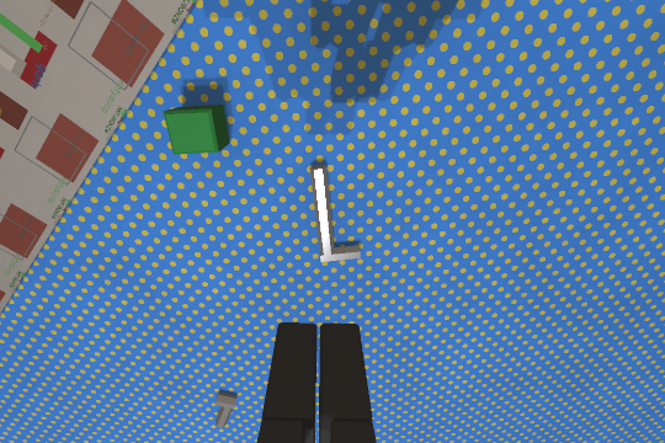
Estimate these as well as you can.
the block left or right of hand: left
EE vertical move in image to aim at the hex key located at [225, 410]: down
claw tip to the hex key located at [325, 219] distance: 4.2 inches
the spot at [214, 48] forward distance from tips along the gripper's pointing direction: 4.5 inches
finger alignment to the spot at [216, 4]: left 2.0 inches, then up 3.9 inches
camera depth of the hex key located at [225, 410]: 10.3 inches
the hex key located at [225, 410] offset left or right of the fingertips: left 3.1 inches
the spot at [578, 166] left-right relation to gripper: right
